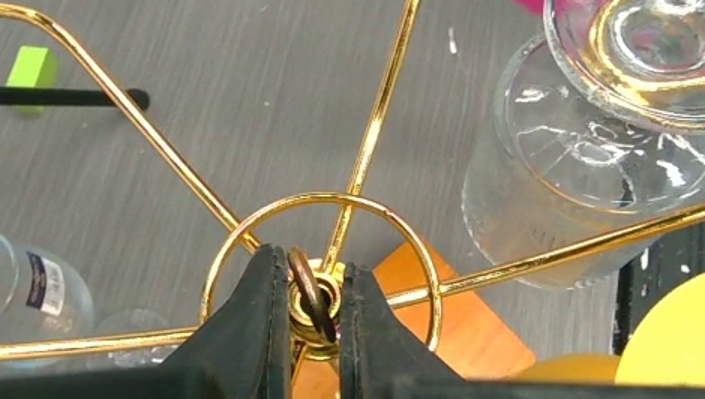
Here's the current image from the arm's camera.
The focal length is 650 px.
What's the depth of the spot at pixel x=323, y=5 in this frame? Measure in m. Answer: 0.569 m.
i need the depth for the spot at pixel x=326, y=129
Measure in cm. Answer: 52.6 cm.
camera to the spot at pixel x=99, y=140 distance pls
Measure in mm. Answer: 528 mm.
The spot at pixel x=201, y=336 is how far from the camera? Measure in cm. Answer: 9.5 cm.
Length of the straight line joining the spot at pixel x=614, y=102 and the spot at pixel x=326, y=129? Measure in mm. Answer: 387 mm.
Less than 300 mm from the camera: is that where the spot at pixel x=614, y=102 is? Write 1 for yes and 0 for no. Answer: 1
